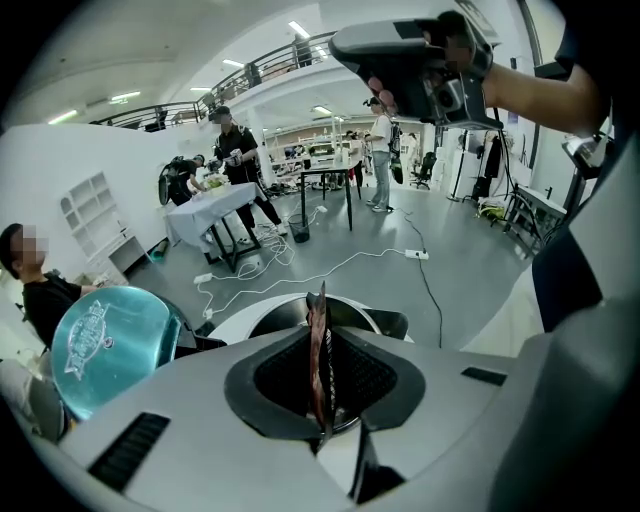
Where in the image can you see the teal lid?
[108, 340]

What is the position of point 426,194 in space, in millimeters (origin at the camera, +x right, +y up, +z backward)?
(2504, 1423, -3057)

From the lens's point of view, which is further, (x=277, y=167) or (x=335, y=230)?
(x=277, y=167)

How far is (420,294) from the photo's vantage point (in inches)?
45.53

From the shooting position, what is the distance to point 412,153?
428.6 centimetres

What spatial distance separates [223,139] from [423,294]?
2.636m

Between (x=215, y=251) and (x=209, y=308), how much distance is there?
2.871ft

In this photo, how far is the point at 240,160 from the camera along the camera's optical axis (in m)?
1.388

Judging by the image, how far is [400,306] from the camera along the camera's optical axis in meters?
1.104

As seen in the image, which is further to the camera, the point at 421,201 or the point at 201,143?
the point at 201,143

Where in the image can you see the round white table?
(233, 320)

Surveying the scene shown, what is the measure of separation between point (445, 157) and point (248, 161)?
4628mm

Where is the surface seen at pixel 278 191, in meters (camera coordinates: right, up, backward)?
(-1.257, 1.858, -4.219)

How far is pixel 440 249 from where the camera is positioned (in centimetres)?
155.4

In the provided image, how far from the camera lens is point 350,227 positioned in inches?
82.28

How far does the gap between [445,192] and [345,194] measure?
8.788 ft

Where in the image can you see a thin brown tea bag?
(317, 344)

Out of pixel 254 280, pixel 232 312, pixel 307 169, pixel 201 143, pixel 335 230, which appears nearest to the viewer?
pixel 232 312

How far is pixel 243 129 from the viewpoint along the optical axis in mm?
1358

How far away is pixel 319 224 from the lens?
7.668 feet
